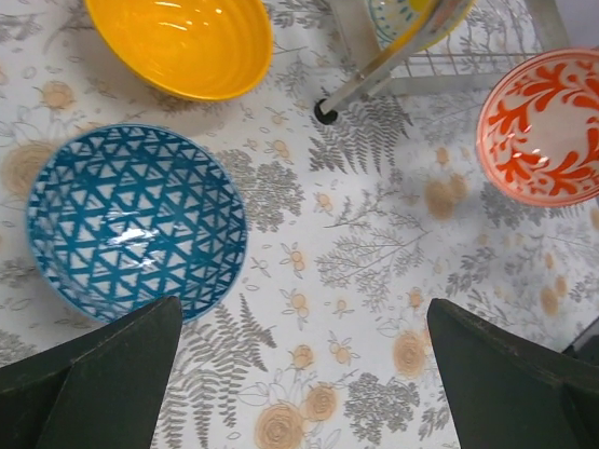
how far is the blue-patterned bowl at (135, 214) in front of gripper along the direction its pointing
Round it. around 11 cm
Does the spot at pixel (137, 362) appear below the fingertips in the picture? yes
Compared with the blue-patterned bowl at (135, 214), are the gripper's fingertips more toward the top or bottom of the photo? bottom
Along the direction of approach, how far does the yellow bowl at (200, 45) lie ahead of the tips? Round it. around 25 cm
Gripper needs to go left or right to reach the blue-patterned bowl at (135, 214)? left
